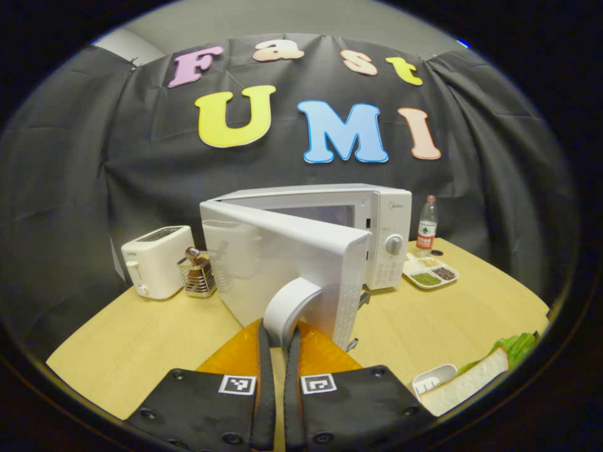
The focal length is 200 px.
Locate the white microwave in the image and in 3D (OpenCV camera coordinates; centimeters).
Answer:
(375,232), at (15.7, 1.5, 40.5)

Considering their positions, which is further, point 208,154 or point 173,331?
point 208,154

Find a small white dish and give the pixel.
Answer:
(430,379)

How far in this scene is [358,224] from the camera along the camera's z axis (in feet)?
1.372

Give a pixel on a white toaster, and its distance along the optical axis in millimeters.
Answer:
(155, 260), 392 millimeters

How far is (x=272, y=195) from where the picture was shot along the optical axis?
1.257ft

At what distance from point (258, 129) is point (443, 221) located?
3.145 ft

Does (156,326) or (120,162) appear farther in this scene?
(120,162)

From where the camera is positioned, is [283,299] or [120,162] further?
[120,162]

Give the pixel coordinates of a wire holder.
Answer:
[198, 277]

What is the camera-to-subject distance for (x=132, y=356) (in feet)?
0.643

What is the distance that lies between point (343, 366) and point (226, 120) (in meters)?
0.864

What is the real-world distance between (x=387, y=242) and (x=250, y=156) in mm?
579

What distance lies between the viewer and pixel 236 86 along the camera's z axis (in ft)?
2.084

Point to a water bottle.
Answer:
[426,223]

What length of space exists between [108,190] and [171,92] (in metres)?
0.607

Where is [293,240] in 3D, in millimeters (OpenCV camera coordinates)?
(-6, 12, 139)

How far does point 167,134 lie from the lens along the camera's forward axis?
24.20 inches

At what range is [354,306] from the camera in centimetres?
13.1

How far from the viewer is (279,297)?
122 mm

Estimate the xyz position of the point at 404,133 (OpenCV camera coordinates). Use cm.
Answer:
(49.1, -48.0, 75.2)

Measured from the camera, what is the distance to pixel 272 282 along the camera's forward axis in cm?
17.0
